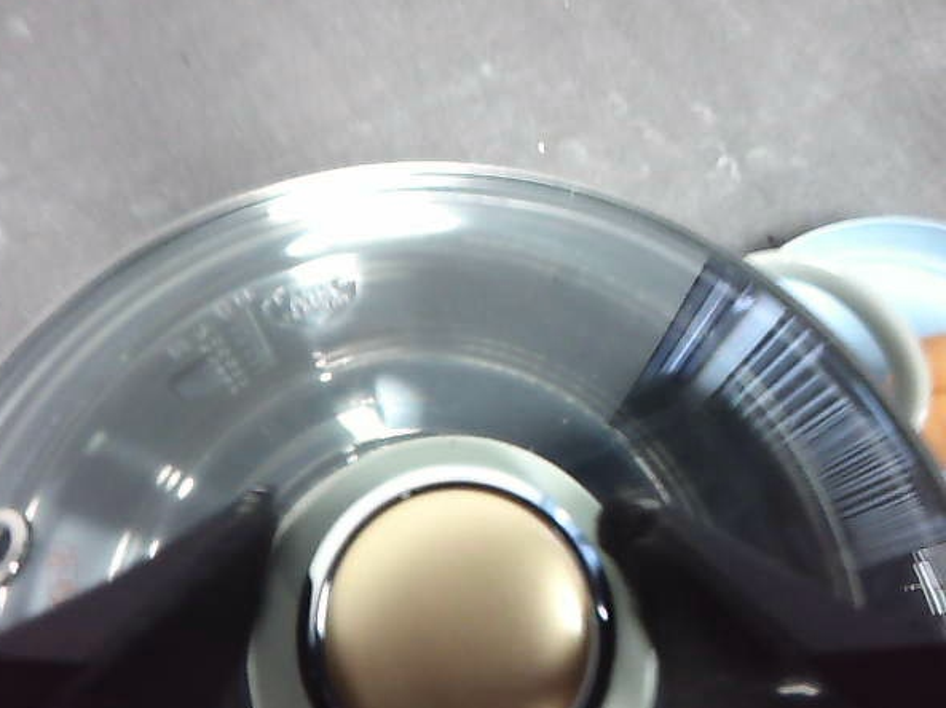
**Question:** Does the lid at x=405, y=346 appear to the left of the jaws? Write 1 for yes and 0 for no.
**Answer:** 1

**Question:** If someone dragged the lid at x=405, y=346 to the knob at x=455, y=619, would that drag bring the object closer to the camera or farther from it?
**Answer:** closer

